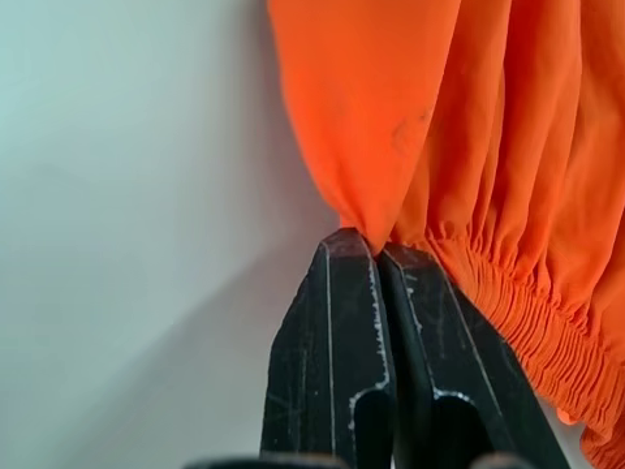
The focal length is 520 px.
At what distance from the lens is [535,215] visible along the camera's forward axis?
0.115 meters

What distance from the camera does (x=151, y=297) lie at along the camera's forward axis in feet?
0.327

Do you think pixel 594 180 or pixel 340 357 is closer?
pixel 340 357

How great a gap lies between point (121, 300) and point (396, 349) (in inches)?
2.17

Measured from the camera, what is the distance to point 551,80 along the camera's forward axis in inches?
4.26

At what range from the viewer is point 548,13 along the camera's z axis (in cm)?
10.7

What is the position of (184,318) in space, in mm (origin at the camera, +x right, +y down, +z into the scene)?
(-25, 16, 103)

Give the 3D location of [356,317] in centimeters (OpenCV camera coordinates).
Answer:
(0.6, 1.1, 6.6)

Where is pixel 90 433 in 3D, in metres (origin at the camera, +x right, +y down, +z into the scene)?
(-0.040, 0.036, 0.096)

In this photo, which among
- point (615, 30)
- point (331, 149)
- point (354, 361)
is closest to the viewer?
point (354, 361)

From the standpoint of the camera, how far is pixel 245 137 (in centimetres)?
10.7

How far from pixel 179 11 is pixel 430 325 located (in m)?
0.076

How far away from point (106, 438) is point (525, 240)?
9.6cm

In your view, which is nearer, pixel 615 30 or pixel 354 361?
pixel 354 361

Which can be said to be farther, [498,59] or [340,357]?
[498,59]

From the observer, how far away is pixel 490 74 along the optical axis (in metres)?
0.100

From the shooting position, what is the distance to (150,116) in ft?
0.318

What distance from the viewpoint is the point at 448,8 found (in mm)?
88

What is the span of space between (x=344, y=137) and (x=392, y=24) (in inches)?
0.84

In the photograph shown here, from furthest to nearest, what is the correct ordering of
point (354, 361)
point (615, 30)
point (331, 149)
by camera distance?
point (615, 30), point (331, 149), point (354, 361)

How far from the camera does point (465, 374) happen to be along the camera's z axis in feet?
0.199

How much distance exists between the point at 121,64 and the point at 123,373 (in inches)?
2.25

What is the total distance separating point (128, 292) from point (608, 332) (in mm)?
120
